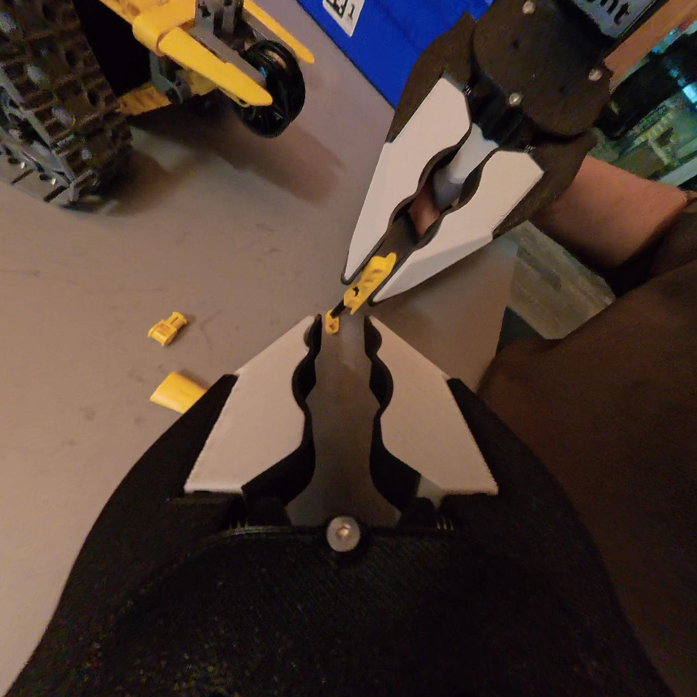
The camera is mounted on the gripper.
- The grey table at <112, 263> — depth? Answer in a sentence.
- The depth of the grey table at <112, 263> is 13.7 cm.
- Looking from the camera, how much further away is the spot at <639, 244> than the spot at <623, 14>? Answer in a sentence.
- Relative to the spot at <623, 14>, the spot at <639, 244> is further back by 15.1 cm.
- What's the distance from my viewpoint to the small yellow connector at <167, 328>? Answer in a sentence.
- The range from the camera to the small yellow connector at <167, 328> is 13.3 cm.
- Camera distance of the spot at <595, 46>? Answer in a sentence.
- The distance between the lens and the spot at <595, 46> is 13.8 cm.
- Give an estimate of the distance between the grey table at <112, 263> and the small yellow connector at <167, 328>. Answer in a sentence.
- The distance from the grey table at <112, 263> to the small yellow connector at <167, 328> is 4.2 cm.
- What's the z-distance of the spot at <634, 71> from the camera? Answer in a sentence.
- The camera is separated from the spot at <634, 71> by 257.2 cm.
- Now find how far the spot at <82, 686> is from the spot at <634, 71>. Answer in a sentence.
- The distance separating the spot at <634, 71> and the spot at <82, 686> is roughly 437.3 cm.
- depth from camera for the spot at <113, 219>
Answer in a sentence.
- Seen from the camera, the spot at <113, 219> lies at a depth of 14.4 cm.
